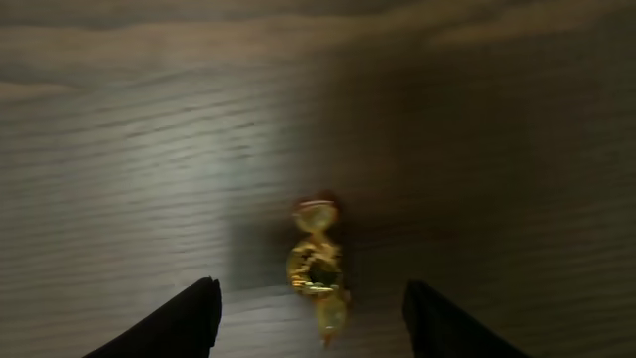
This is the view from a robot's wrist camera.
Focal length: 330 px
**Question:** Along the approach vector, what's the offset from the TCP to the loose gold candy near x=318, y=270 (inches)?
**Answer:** 0.5

